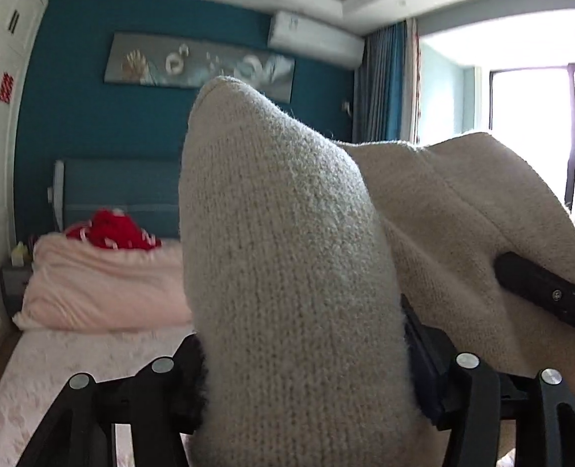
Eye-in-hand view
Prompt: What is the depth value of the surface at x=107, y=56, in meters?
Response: 1.53 m.

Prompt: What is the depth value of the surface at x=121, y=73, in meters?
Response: 1.62 m.

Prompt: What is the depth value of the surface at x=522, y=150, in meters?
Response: 1.92 m.

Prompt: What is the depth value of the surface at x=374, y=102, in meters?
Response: 2.16 m.

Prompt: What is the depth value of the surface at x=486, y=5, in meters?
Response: 1.24 m.

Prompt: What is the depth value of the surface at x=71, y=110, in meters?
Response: 1.50 m.

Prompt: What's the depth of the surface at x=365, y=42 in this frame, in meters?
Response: 2.23 m.

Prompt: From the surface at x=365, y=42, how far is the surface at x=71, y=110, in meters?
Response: 2.36 m.

